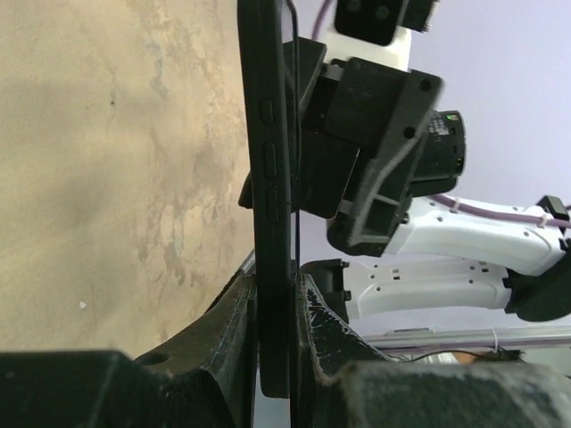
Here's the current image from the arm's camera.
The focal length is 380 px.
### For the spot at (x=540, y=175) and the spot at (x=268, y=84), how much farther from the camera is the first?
58.5cm

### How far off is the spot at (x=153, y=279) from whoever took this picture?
34.0cm

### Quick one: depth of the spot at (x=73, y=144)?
26.2cm

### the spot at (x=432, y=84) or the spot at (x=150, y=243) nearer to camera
The spot at (x=432, y=84)

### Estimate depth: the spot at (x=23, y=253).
21.6cm

